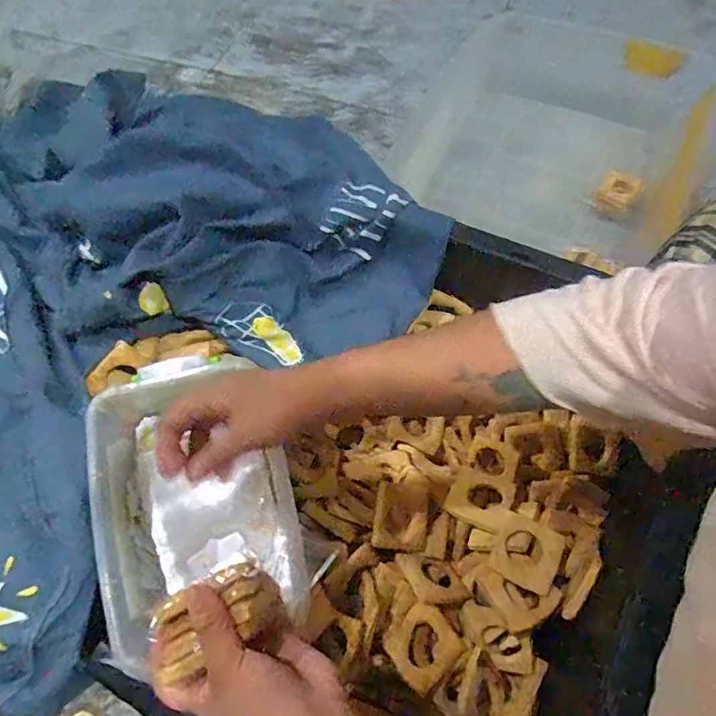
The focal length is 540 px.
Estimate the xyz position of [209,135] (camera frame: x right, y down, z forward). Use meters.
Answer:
(-0.149, -0.225, 0.543)

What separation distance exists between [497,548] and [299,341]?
11.30 inches

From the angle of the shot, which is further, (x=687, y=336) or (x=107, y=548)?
(x=107, y=548)

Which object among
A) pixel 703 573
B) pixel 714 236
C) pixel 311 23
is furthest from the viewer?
pixel 311 23

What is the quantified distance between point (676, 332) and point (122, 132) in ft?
1.737

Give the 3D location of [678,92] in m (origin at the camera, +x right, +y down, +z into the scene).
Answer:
(0.644, -0.535, 1.036)

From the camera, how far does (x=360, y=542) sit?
0.513 m

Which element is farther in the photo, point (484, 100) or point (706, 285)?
point (484, 100)

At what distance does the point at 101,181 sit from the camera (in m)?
0.535

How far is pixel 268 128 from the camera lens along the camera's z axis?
56.1 cm

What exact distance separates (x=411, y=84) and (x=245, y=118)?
804 mm

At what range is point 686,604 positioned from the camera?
24.4cm

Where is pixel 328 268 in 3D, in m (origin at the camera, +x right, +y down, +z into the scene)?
(-0.031, -0.096, 0.573)

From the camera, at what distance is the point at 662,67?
993 mm

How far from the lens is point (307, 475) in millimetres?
532

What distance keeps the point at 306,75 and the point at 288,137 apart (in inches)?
29.01

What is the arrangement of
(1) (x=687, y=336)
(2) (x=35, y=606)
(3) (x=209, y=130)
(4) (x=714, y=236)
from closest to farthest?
1. (1) (x=687, y=336)
2. (2) (x=35, y=606)
3. (4) (x=714, y=236)
4. (3) (x=209, y=130)

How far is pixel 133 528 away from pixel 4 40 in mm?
1462

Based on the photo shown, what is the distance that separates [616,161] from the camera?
3.725ft

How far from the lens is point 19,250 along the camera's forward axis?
0.583m

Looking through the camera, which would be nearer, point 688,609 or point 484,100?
point 688,609

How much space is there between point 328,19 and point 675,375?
136.9 cm

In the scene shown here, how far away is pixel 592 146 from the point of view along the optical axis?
112.1 cm
